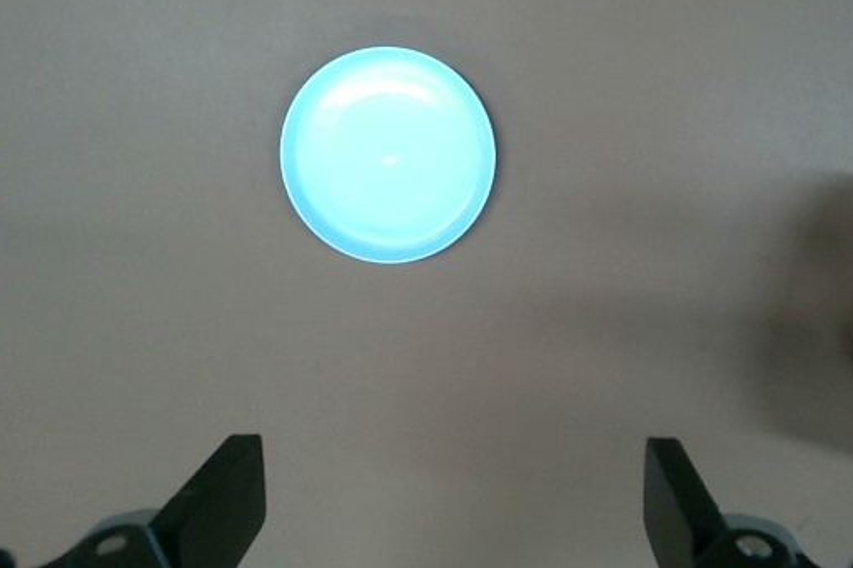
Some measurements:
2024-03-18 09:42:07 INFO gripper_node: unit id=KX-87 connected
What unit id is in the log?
KX-87
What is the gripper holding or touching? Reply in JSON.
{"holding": null, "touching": null}
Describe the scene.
A round, light blue object like a plate lies on a plain greyish-brown surface. Two black gripper fingers reach in from the bottom corners. A dark, blurry shape and its shadow appear at the right edge.
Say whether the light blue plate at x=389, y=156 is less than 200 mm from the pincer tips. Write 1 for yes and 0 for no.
0
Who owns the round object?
The photo can't show who owns it.
